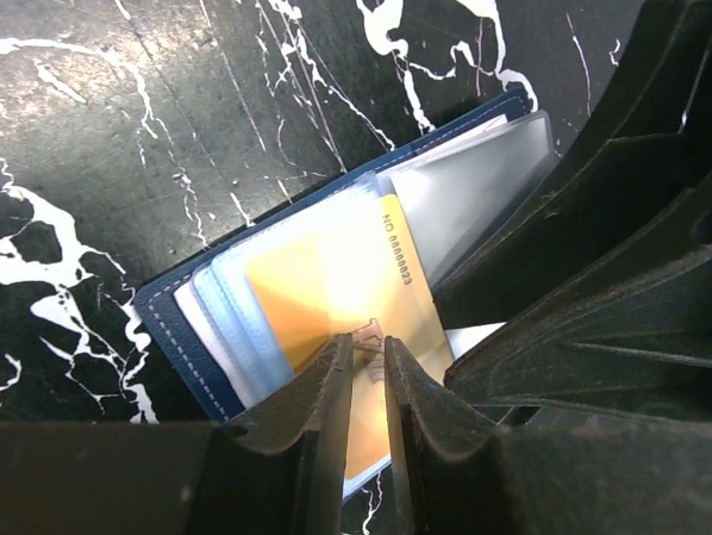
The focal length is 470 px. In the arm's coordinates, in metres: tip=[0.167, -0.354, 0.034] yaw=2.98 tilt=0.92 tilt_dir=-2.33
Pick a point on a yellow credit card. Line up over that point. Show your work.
Yellow credit card: at (345, 277)
Where the gripper would land: (356, 342)
Error right in the picture ≈ -0.004 m
Error up in the picture ≈ 0.023 m
Picture right, in the arm's axes = (cos(yaw), sin(yaw)) = (cos(2.98), sin(2.98)) = (-0.987, 0.161)
Picture up, in the arm's axes = (-sin(yaw), cos(yaw)) = (-0.161, -0.987)
Move = error right × picture right + error up × picture up = -0.004 × (-0.987, 0.161) + 0.023 × (-0.161, -0.987) = (0.000, -0.023) m
New position = tip + move = (0.167, -0.354) + (0.000, -0.023) = (0.167, -0.377) m
Distance to move = √(0.000² + (-0.023)²) = 0.023 m
Lined up before moving (within 0.02 m)? 0.023 ≥ 0.02, so no
